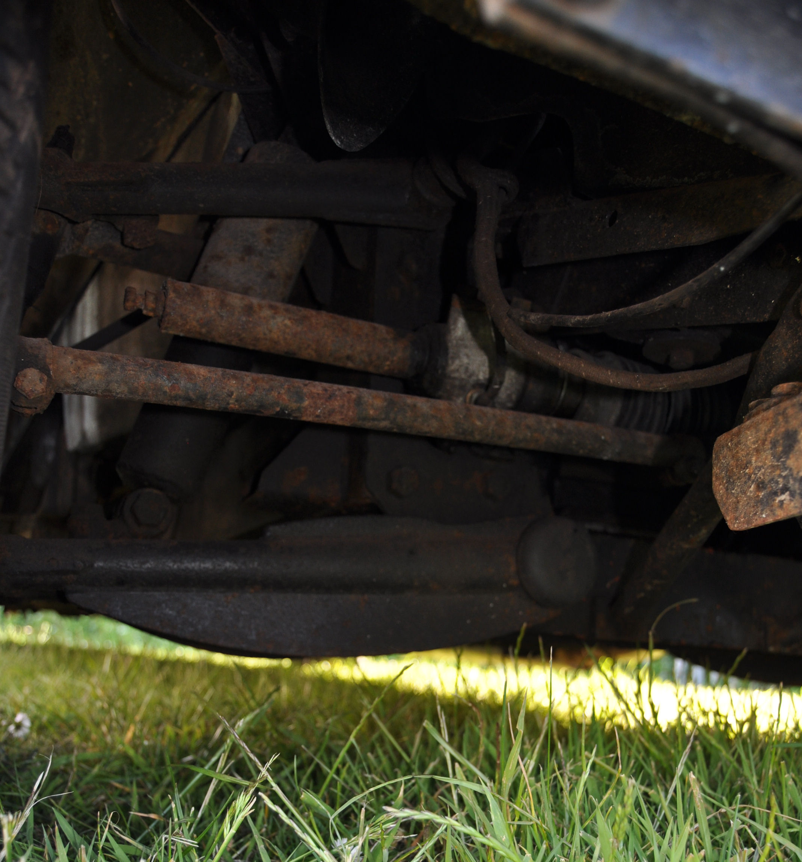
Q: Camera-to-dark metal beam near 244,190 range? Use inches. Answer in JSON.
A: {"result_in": 23.9}
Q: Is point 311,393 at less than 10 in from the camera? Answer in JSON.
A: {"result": false}
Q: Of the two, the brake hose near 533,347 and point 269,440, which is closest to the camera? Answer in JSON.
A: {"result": "brake hose near 533,347"}
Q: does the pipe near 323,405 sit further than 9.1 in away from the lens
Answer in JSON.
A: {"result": true}
